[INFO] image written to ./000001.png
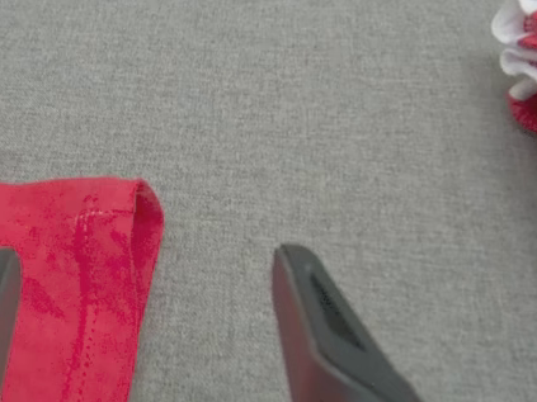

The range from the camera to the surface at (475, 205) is 21 cm.
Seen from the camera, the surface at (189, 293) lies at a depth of 18 cm.
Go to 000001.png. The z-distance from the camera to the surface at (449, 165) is 22 cm.
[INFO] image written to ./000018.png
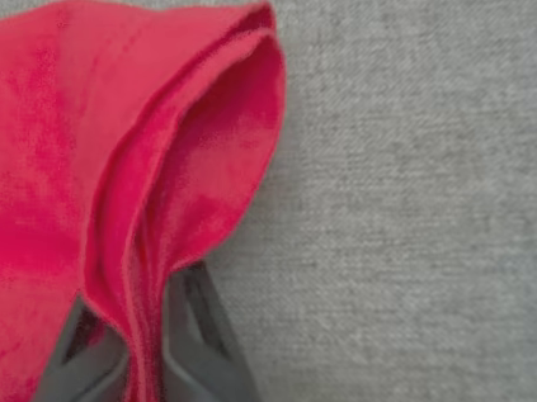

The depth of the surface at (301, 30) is 13 cm.
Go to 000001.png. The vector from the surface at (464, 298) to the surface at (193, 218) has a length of 8 cm.
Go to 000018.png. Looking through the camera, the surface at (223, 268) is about 12 cm away.
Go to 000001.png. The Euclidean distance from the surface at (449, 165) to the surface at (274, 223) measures 6 cm.
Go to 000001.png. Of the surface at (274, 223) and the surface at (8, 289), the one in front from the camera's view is the surface at (8, 289).
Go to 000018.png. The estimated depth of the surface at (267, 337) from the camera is 11 cm.
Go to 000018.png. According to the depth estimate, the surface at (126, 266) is 9 cm from the camera.
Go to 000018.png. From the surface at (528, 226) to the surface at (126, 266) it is 7 cm.
